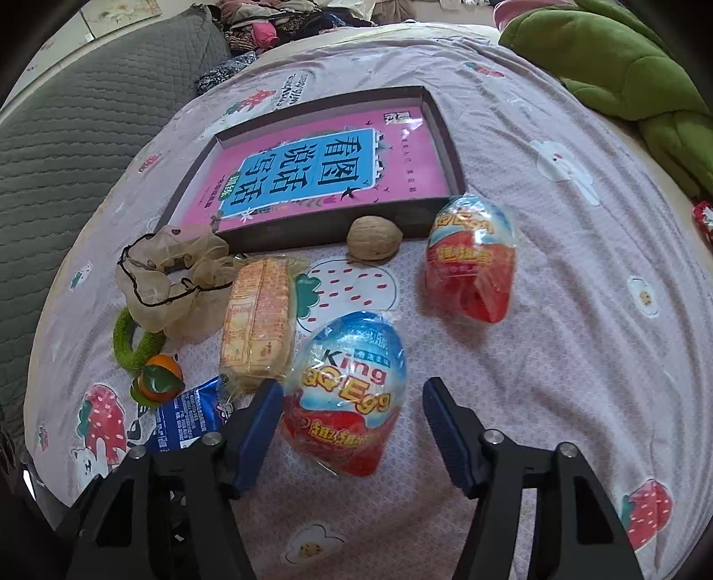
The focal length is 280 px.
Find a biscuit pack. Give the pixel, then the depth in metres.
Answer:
(258, 321), 0.141 metres

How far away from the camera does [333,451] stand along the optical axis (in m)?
0.098

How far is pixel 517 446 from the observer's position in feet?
0.217

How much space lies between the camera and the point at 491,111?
237 millimetres

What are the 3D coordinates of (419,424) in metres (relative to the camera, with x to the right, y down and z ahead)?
(0.033, 0.056, 0.127)

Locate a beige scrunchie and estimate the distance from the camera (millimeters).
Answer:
(174, 276), 178 millimeters

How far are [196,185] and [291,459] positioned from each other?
333mm

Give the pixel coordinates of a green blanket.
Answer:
(623, 58)

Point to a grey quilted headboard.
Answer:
(66, 134)

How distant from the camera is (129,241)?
0.925 feet

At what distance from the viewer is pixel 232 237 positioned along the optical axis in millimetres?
191

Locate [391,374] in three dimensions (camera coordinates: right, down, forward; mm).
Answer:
(15, 25, 106)

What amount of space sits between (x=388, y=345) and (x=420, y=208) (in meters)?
0.098

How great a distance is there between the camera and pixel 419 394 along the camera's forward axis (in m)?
0.135

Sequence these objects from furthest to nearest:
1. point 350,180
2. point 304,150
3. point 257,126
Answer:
point 257,126 > point 304,150 > point 350,180

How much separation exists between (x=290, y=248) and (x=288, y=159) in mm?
134

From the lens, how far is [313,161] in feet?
0.815

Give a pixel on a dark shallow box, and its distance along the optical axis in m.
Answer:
[448,147], 0.192 m

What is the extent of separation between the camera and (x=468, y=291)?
0.398 feet

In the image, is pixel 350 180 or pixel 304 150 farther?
pixel 304 150

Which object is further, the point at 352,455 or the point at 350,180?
the point at 350,180

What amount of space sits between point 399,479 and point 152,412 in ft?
0.618

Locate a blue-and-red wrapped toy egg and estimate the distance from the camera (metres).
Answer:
(348,383), 0.099 metres
